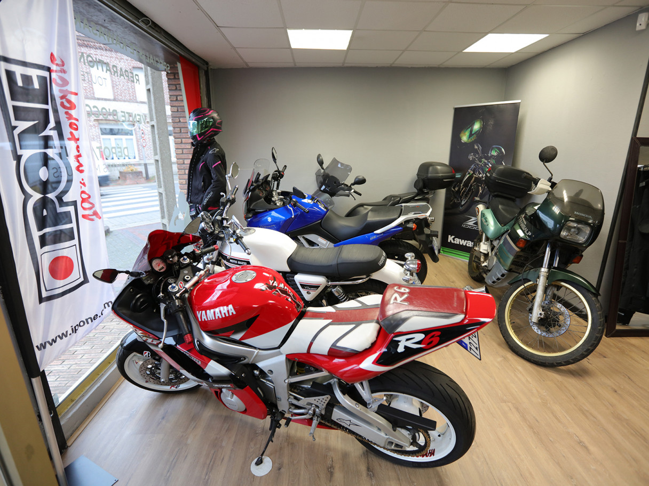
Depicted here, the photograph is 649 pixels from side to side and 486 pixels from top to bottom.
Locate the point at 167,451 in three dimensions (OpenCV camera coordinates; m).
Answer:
(-0.73, 0.97, 1.48)

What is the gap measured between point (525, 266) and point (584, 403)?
0.87 meters

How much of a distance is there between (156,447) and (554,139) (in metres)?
3.97

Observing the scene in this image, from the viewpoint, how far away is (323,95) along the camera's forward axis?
4.07 meters

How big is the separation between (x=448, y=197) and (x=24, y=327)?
414 centimetres

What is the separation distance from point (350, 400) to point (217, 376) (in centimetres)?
56

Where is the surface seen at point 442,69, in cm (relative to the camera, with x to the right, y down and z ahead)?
(149, -219, 394)

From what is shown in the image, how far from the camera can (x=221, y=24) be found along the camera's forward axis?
101 inches

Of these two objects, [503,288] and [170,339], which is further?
[503,288]

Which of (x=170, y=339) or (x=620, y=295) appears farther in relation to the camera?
(x=620, y=295)

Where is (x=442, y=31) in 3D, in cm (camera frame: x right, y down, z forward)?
(102, -182, 270)

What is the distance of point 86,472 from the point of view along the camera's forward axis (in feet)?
4.54

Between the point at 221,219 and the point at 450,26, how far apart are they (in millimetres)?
2469

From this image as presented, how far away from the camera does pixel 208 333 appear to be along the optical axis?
4.14 ft

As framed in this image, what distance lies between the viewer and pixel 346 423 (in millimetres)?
1237

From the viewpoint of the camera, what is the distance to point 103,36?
2.34 metres

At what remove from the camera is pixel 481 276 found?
332 cm

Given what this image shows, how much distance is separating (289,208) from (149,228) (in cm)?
190

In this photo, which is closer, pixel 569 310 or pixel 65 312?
pixel 65 312

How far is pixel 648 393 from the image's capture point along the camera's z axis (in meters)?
1.77

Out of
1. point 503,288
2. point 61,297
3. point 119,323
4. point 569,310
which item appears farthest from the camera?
point 503,288

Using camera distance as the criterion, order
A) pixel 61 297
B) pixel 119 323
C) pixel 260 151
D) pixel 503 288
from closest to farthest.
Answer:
pixel 61 297, pixel 119 323, pixel 503 288, pixel 260 151

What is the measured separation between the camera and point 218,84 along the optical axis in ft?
13.2
